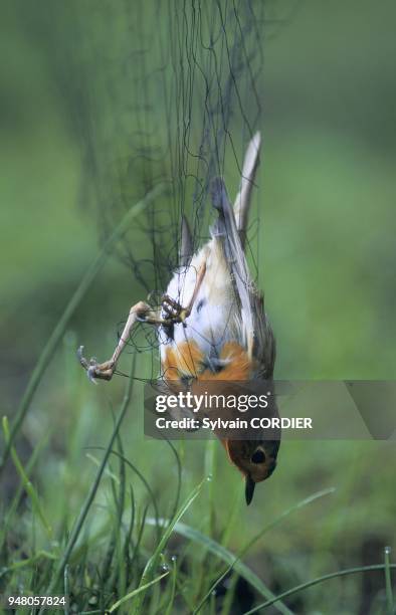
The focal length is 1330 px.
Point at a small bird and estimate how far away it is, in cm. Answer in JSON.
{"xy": [214, 320], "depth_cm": 48.2}
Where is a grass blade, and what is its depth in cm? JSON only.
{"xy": [91, 489], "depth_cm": 47.1}
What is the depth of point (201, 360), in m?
0.488
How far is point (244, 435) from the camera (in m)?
0.496
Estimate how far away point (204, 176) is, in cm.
50.7
